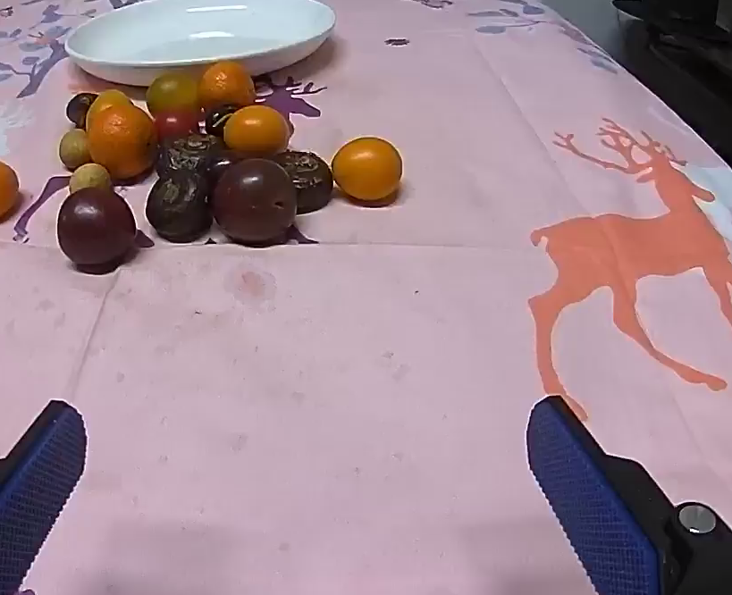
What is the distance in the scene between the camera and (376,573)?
0.157 meters

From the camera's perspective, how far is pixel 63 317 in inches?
8.67

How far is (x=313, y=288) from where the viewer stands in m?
0.247

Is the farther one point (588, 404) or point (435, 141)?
point (435, 141)

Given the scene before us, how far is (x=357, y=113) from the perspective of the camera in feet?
1.254

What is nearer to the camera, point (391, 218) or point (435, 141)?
point (391, 218)

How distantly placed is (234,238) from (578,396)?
0.589 feet

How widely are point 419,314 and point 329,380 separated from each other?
0.171ft

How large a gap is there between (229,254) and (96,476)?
0.127 metres

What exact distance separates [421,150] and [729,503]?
272 millimetres

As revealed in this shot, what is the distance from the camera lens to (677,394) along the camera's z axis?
0.699 ft

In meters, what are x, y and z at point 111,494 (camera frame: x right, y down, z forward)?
(-0.085, 0.069, 0.165)

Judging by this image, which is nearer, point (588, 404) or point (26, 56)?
point (588, 404)

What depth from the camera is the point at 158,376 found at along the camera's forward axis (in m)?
0.204

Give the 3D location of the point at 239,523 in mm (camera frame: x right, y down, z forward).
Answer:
(-39, 74, 165)

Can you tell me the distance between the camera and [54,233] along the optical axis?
0.881 feet

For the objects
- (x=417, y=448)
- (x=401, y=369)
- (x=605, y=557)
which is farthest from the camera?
(x=401, y=369)

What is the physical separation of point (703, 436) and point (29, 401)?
27.6cm

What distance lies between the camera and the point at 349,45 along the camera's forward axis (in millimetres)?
491

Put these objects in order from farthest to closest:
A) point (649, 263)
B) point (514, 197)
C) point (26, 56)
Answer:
1. point (26, 56)
2. point (514, 197)
3. point (649, 263)

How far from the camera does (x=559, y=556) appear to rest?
0.533 ft

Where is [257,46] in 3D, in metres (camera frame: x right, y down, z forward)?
(-0.100, -0.238, 0.476)

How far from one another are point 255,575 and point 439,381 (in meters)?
0.101
